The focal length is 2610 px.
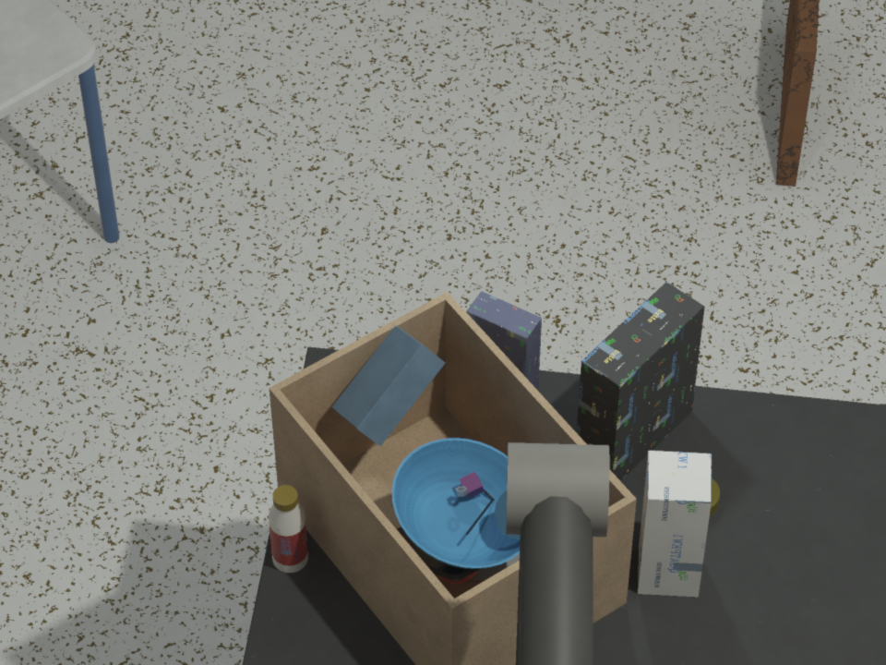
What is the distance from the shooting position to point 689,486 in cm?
304.4

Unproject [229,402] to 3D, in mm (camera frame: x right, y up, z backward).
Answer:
(-355, -116, -4334)

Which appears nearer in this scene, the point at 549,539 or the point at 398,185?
the point at 549,539

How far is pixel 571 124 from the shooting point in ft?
15.515

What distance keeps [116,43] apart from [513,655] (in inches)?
83.04

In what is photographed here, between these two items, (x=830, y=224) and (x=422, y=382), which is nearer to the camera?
(x=422, y=382)

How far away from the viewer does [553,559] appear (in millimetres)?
2542

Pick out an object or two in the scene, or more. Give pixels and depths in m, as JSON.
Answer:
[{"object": "box", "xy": [641, 379], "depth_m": 3.163}]

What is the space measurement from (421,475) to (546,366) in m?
1.269

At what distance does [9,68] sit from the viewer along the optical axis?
13.701 ft

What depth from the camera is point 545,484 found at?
2.584m

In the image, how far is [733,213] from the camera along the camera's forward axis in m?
4.593

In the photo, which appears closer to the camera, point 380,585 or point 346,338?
point 380,585

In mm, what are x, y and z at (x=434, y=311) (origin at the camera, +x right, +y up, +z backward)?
(-11, 25, -3201)

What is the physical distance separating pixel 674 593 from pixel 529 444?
63.3 cm

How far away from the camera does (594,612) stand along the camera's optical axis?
3.147 m

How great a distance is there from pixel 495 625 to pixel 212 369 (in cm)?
146.4

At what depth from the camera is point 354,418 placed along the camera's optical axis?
10.234 ft
